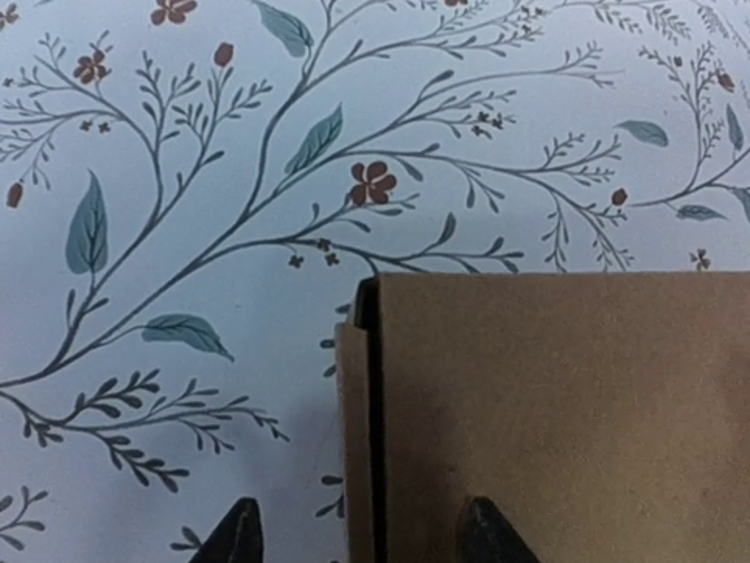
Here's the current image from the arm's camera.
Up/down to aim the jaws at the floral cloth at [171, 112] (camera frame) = up
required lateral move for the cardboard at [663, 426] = right
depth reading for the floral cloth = 16 cm
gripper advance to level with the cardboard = 2 cm
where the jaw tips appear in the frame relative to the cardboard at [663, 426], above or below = below
